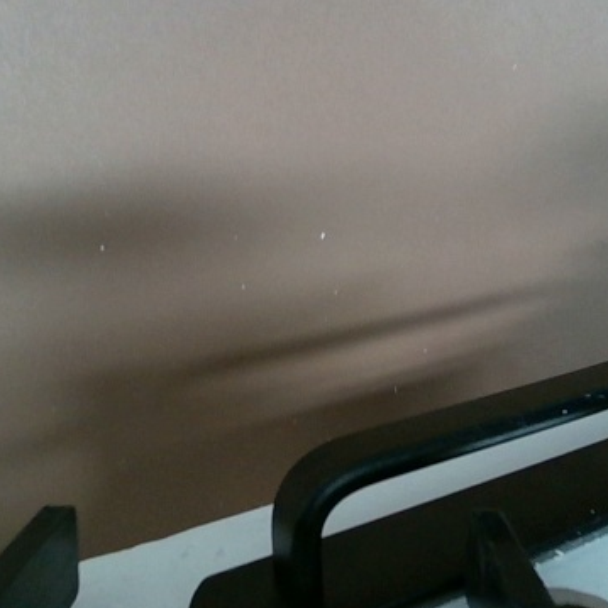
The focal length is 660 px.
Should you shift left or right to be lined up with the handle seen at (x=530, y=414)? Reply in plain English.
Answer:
Measured against the claw, the handle seen at (x=530, y=414) lies right.
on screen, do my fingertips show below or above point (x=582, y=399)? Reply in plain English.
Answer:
The fingertips appear below point (x=582, y=399) in the picture.
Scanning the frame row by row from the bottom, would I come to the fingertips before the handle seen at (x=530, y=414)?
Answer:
Yes.
